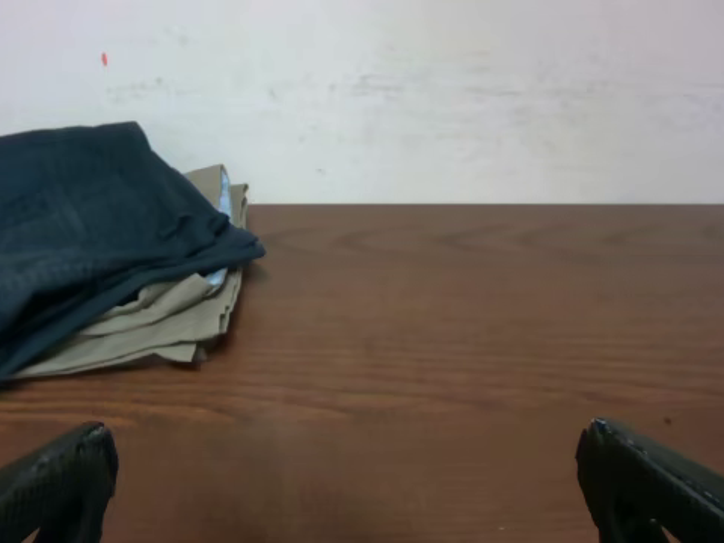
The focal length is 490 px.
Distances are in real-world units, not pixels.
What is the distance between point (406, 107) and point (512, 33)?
13.8 centimetres

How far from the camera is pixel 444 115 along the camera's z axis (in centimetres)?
58.0

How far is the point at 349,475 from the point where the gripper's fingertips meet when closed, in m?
0.207

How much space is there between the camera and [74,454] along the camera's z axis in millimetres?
81

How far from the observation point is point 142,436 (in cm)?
29.8

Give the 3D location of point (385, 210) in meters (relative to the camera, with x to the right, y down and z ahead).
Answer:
(0.028, -0.076, 0.610)

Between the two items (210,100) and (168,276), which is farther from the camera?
(210,100)

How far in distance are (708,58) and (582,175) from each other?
0.184m

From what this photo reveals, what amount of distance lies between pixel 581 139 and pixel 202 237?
47.4cm

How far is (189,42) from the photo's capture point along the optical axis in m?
0.512

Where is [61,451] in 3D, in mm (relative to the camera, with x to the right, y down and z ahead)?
(-49, 29, 78)

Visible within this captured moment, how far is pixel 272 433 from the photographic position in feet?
1.007

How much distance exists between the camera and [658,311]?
45.0 cm

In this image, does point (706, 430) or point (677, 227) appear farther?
point (677, 227)

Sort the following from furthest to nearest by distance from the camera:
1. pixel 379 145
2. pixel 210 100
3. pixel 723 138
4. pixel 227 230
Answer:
pixel 723 138
pixel 379 145
pixel 210 100
pixel 227 230

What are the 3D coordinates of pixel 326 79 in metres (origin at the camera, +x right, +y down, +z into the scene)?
(-0.040, -0.215, 0.546)

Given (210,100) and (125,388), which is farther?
(210,100)

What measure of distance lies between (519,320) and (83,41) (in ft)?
1.697

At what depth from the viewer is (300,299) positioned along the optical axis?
1.432 ft

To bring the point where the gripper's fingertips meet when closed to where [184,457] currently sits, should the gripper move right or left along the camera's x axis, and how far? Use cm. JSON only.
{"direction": "left", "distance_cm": 10.2}

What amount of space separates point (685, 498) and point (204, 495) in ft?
0.841

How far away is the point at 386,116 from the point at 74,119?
353 mm

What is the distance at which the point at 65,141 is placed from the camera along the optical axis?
18.12 inches

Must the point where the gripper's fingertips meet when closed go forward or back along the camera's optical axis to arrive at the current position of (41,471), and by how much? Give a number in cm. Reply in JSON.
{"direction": "back", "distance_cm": 2.2}

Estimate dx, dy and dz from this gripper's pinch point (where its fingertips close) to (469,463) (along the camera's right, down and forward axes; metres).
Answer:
(0.069, 0.082, 0.202)

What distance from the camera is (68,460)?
0.261 feet

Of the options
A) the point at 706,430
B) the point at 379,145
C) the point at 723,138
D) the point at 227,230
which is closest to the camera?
the point at 706,430
